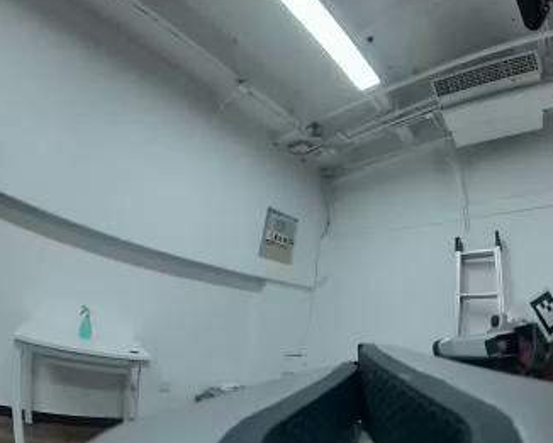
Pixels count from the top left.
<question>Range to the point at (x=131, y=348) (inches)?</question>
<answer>About 60.8 inches.</answer>
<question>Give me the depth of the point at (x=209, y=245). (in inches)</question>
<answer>Roughly 88.8 inches.</answer>
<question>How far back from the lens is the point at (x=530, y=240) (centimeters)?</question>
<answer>Roughly 139.2 centimeters from the viewpoint.</answer>
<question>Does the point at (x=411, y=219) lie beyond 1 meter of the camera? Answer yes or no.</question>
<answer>yes</answer>
